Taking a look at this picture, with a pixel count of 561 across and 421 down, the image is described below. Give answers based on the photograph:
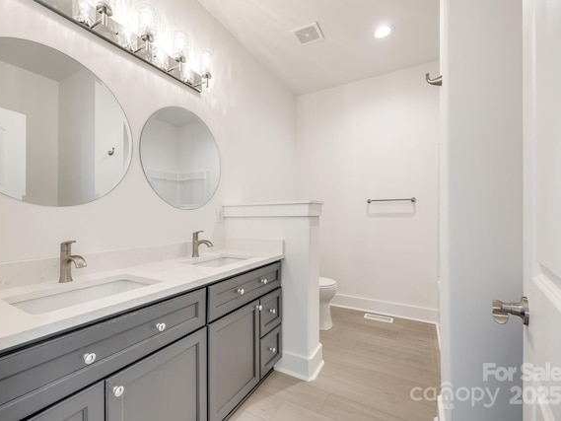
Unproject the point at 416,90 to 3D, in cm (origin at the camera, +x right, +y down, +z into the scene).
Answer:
(150, -134, 289)

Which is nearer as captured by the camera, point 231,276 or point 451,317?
point 451,317

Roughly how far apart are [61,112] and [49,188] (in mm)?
378

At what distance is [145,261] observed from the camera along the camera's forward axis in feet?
4.96

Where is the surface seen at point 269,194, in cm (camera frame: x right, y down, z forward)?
(-14, -18, 292)

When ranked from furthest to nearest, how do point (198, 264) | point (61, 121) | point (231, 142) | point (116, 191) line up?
1. point (231, 142)
2. point (198, 264)
3. point (116, 191)
4. point (61, 121)

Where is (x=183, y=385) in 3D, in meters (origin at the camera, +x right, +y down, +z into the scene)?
(-0.43, 0.77, 1.09)

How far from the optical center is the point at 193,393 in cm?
114

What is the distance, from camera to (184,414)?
3.60 feet

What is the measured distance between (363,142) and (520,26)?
2.19m

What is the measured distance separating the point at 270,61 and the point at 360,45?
3.02 feet

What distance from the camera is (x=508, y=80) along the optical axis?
981 mm

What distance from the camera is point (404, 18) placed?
2.19m

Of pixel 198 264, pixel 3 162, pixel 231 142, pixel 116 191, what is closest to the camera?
pixel 3 162

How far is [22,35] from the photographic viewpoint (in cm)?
105

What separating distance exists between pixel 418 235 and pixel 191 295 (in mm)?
2585

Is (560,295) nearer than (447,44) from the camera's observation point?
Yes

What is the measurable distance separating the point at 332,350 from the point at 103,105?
7.97ft

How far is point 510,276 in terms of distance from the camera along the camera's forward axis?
99 cm

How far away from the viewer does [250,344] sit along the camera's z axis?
156 centimetres

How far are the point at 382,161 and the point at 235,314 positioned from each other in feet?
8.11

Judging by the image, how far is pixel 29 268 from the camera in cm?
104
